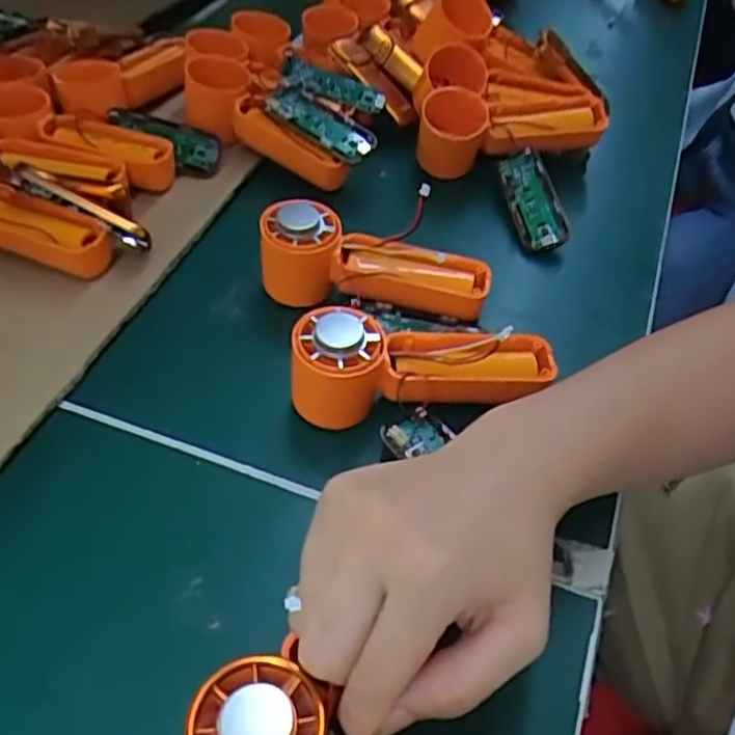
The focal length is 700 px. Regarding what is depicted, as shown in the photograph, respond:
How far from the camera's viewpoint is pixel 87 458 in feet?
1.11

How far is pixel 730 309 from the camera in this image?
1.167 feet

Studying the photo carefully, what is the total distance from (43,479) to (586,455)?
0.24 metres

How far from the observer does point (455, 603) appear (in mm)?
216

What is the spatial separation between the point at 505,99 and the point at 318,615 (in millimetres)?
398

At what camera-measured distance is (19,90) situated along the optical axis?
1.512 ft

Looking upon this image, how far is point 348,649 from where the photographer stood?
21.5 centimetres

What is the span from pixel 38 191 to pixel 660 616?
1.484 ft

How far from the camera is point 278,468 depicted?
0.34 m

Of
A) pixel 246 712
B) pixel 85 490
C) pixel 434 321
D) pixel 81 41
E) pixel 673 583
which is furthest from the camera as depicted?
pixel 81 41

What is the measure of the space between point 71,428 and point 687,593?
38.5 cm

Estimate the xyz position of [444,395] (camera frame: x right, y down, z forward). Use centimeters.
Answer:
(3.8, 1.3, 34.2)

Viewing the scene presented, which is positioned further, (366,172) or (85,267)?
(366,172)

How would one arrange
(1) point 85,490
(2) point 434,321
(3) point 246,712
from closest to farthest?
(3) point 246,712 → (1) point 85,490 → (2) point 434,321

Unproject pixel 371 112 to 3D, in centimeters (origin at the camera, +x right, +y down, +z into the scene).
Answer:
(0.3, -18.6, 51.0)

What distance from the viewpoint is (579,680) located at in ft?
0.89

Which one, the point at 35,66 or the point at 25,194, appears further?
the point at 35,66

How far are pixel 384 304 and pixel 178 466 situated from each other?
0.14m

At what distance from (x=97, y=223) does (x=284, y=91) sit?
16.1 centimetres

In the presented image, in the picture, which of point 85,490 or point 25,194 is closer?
point 85,490

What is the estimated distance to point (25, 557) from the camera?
31.0 cm

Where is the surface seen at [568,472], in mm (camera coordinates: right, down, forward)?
(76, 40, 266)

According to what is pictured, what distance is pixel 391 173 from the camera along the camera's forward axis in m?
0.49
